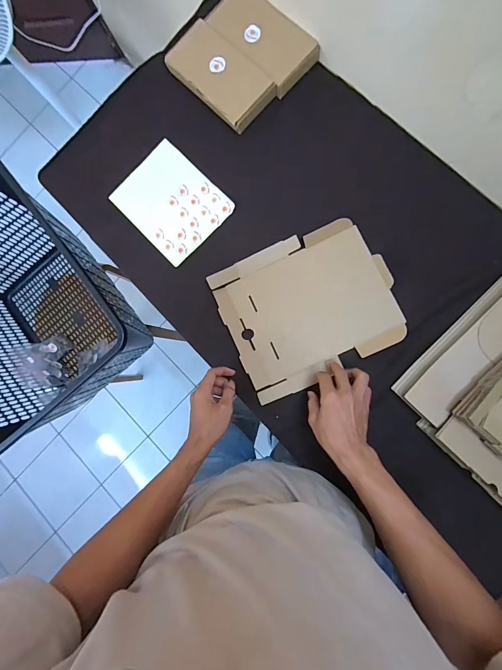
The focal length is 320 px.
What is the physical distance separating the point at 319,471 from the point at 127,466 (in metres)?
1.19

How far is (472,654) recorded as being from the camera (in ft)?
0.98

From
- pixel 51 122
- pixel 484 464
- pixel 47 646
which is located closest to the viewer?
pixel 47 646

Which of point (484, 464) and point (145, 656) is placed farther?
point (484, 464)

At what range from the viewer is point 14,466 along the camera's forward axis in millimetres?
1485

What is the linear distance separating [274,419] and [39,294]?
2.891ft

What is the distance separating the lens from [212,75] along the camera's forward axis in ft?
1.99

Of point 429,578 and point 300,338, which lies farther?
point 300,338

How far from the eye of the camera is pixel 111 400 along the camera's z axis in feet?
4.56

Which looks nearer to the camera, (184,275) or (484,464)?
(484,464)

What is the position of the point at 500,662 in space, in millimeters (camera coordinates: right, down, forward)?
(207, 271, 265)

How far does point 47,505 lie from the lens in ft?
4.97

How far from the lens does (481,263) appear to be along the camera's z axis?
543 mm

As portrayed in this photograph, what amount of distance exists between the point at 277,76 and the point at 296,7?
0.12 m

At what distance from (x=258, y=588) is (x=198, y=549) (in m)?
0.09

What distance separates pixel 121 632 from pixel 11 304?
1073mm

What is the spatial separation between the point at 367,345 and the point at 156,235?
44.6 cm

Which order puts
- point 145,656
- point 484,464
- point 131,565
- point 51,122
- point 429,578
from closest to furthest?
point 145,656 → point 429,578 → point 131,565 → point 484,464 → point 51,122

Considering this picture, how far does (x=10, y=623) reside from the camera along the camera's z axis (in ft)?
0.85

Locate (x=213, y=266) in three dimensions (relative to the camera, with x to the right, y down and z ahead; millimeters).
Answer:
(-69, -126, 594)

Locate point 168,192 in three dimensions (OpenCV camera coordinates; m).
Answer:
(-0.161, -0.279, 0.627)

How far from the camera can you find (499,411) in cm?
47.4

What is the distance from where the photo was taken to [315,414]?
48.3 centimetres
